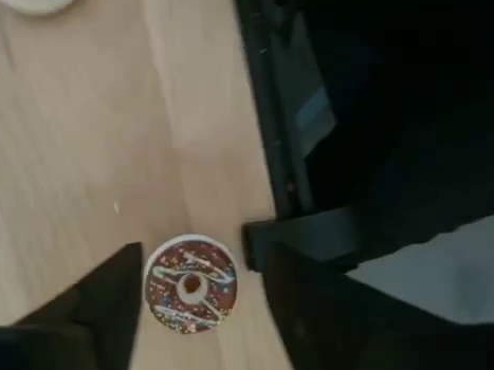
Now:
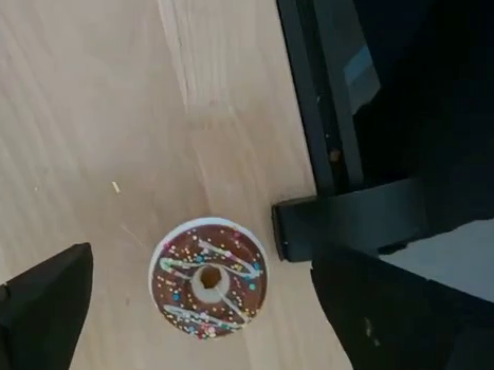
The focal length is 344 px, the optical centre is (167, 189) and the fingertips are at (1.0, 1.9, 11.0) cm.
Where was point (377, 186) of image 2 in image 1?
[321, 212]
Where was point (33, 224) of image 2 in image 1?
[43, 238]
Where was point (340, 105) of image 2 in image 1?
[294, 148]
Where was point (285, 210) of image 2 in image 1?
[252, 230]
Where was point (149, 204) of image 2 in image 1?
[143, 221]
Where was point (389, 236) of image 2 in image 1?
[332, 252]
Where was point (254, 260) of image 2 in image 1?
[227, 269]
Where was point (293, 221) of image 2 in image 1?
[258, 239]
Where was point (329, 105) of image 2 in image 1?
[286, 148]
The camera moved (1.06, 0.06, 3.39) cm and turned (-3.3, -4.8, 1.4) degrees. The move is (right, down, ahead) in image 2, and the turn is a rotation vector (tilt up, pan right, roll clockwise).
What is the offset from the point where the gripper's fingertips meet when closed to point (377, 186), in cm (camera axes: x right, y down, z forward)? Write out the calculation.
Same point in image 1: (321, 212)
Lens distortion: small
Without the rotation = (321, 212) rotated by (3.3, 4.8, -1.4) degrees = (357, 188)
Shift in x = 357 - 377 = -20 px
Pixels from centre = 357 - 167 = 190 px
Depth = (focal length * move right - pixels from centre * move ahead) / shift = (344 * 1.06 - 190 * 3.39) / (-20) = (364.64 - 644.1) / (-20) = -279.46 / (-20) = 14.0 cm
Right of the camera = (x - centre x) * depth / focal length = (377 - 167) * 14.0 / 344 = 8.5 cm
Down from the camera = (y - centre y) * depth / focal length = (186 - 189) * 14.0 / 344 = -0.1 cm
From the fingertips = (right, down, depth) - fingertips = (8.5, -0.1, 14.0) - (1.0, 1.9, 11.0) = (7.5, -2.0, 3.0) cm
Would closing now pinch that exact spot? no
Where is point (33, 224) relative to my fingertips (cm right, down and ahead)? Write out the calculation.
Same point in image 1: (43, 238)
Lens distortion: small
Without the rotation = (43, 238) rotated by (3.3, 4.8, -1.4) degrees = (76, 219)
Shift in x = 76 - 33 = 43 px
Pixels from centre = 76 - 167 = -91 px
Depth = (focal length * move right - pixels from centre * move ahead) / shift = (344 * 1.06 - (-91) * 3.39) / 43 = (364.64 - (-308.49)) / 43 = 673.13 / 43 = 15.7 cm
Right of the camera = (x - centre x) * depth / focal length = (33 - 167) * 15.7 / 344 = -6.1 cm
Down from the camera = (y - centre y) * depth / focal length = (224 - 189) * 15.7 / 344 = 1.6 cm
From the fingertips = (right, down, depth) - fingertips = (-6.1, 1.6, 15.7) - (1.0, 1.9, 11.0) = (-7.1, -0.3, 4.7) cm
Would closing now pinch that exact spot? no
